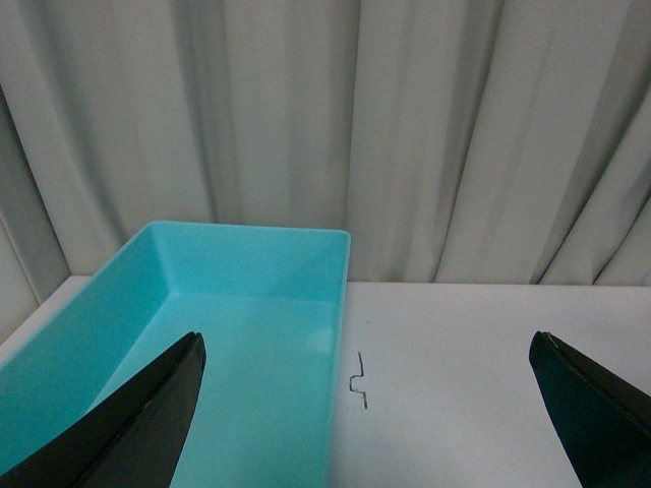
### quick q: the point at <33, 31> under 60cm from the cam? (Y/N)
Y

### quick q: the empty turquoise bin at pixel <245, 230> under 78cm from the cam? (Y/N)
Y

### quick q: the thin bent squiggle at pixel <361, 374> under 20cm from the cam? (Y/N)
N

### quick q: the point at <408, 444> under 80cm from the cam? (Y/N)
Y

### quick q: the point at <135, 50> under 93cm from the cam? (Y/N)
Y

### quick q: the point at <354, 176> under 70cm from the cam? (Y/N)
Y

